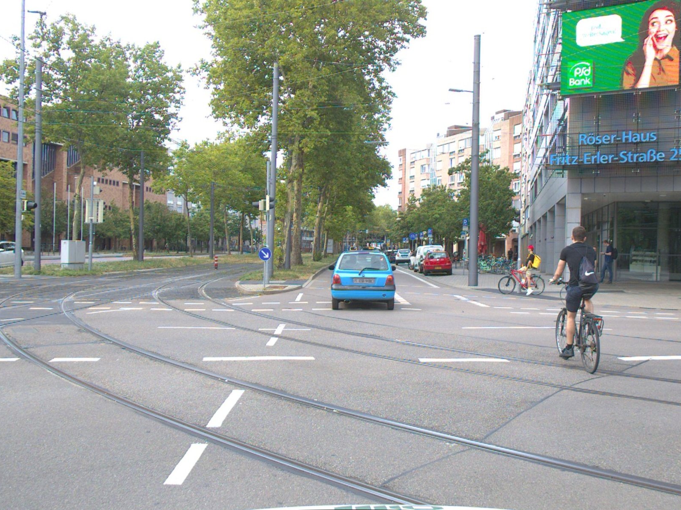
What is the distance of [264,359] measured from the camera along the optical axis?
9.62 metres

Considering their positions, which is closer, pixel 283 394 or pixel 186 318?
pixel 283 394

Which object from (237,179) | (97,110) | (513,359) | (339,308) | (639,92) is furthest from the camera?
(237,179)

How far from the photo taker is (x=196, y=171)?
249 ft

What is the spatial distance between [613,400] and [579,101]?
24061 millimetres

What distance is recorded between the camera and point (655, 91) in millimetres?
26438

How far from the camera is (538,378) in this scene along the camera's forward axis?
861 centimetres

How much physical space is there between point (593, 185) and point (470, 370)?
21.9m

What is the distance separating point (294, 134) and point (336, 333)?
74.9 feet

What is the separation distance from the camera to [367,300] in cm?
1613

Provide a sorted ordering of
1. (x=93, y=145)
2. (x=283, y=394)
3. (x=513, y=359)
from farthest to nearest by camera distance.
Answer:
(x=93, y=145)
(x=513, y=359)
(x=283, y=394)

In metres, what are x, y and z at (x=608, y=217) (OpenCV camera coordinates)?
(13.60, -1.81, 34.68)

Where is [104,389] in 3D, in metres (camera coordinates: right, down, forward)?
(-2.61, 1.42, 7.66)

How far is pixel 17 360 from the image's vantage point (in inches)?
371

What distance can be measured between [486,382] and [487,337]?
4.08 m

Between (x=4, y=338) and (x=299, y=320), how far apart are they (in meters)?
5.86

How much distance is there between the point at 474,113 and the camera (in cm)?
3156

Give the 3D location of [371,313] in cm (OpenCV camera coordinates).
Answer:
(74, 132, 1649)

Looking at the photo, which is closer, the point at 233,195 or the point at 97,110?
the point at 97,110

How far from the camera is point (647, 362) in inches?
390

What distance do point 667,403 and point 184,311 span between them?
12.1 meters

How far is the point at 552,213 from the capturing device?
134 feet
